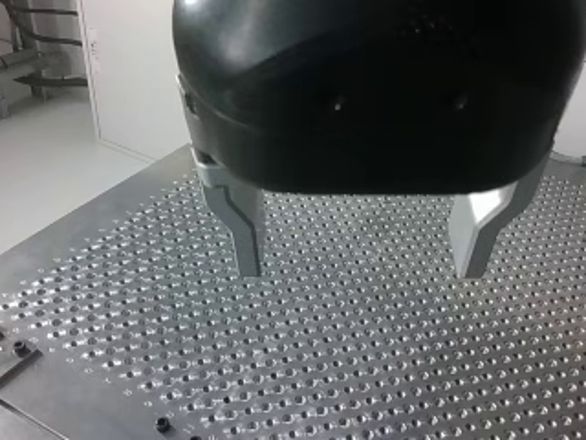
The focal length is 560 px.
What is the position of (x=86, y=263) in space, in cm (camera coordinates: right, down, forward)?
(-20.3, 4.3, 56.1)

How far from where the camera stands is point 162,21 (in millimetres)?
1613

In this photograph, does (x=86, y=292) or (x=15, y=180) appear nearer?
(x=86, y=292)

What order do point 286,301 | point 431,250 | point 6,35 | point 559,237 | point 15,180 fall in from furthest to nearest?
1. point 6,35
2. point 15,180
3. point 559,237
4. point 431,250
5. point 286,301

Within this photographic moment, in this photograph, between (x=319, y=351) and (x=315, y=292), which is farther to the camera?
(x=315, y=292)

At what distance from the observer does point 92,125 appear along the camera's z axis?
2102 millimetres

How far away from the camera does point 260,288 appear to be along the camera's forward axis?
0.553 meters

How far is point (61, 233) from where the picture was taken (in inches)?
23.37

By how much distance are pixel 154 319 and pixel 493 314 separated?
1.084 feet

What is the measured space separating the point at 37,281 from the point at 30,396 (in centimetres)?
13.4

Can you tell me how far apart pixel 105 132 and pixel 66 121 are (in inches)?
9.26

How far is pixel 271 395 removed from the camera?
451 millimetres

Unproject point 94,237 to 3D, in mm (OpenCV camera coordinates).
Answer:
(-208, 19, 595)

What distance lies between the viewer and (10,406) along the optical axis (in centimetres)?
42.6

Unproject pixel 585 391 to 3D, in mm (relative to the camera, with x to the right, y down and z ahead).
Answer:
(259, 152, 480)

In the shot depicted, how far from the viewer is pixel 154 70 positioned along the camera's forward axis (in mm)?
1714

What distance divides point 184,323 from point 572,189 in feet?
1.899

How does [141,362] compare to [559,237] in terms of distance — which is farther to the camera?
[559,237]

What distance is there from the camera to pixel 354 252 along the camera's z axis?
61.4cm

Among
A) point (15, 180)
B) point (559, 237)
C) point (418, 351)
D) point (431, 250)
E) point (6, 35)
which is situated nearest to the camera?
point (418, 351)

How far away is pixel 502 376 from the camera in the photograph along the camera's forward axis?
1.605 ft

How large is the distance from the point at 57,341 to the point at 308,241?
0.271 metres

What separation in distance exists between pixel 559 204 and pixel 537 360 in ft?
1.015
